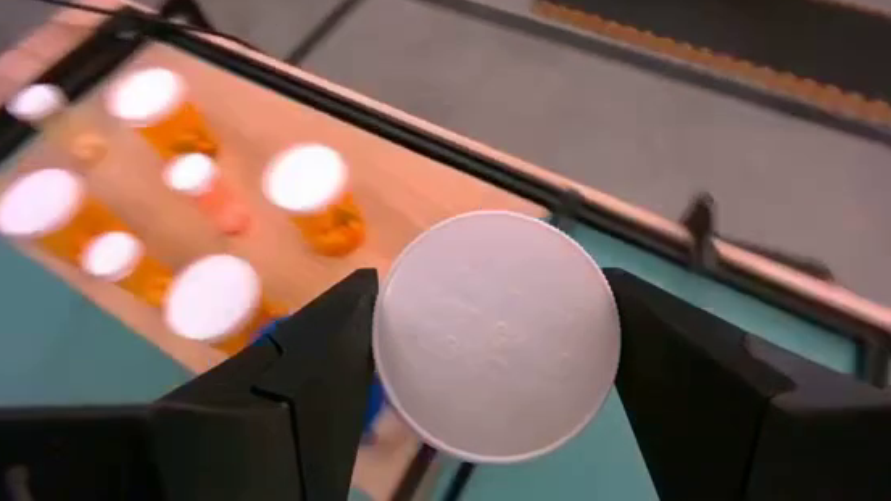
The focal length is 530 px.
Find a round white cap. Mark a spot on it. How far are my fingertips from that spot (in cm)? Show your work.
Where the fingertips would meet: pixel (504, 300), depth ≈ 10.9 cm
Round white cap: pixel (497, 324), depth ≈ 9.7 cm
Forward = object depth - fingertip depth = 9.7 - 10.9 = -1.2 cm
Right of the fingertips ≈ -0.2 cm
Down from the fingertips ≈ 0.3 cm
Distance = √(forward² + right² + down²) = √((-1.2)² + (-0.2)² + 0.3²) = 1.3 cm
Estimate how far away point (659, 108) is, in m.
1.574
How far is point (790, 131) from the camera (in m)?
1.489
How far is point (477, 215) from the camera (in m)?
0.102
